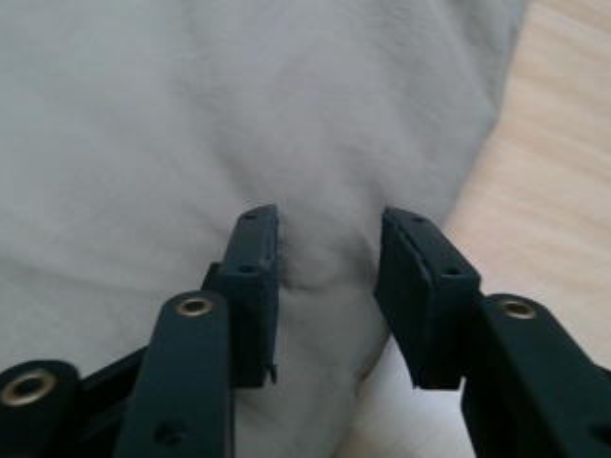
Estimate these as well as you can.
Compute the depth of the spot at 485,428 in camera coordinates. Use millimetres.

67 mm

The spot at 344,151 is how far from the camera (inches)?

4.5 in

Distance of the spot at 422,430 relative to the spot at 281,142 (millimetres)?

82 mm

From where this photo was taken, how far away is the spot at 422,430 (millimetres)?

100 mm

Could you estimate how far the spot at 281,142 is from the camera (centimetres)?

11.4 cm

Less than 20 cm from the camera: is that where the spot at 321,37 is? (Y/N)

Y

